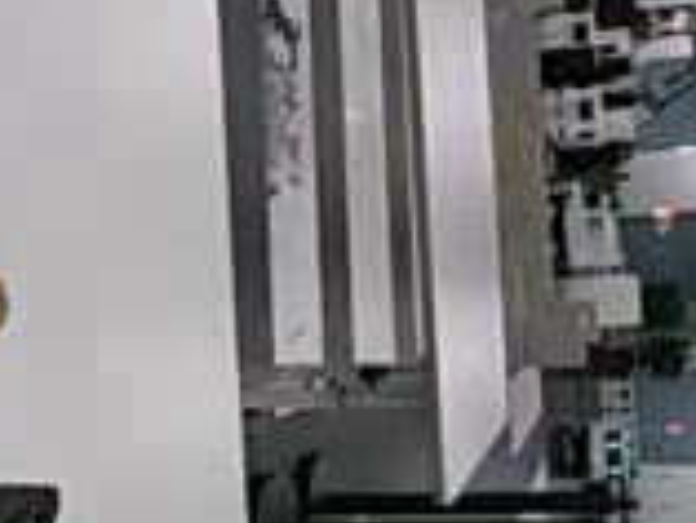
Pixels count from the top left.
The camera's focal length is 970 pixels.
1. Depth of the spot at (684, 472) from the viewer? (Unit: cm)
~1251.7 cm
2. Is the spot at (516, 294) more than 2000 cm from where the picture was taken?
no
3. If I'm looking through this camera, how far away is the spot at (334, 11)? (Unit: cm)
~334.8 cm
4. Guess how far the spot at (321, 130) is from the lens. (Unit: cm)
~318.8 cm
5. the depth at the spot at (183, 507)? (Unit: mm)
~589 mm
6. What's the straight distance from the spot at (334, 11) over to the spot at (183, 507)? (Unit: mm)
~2946 mm
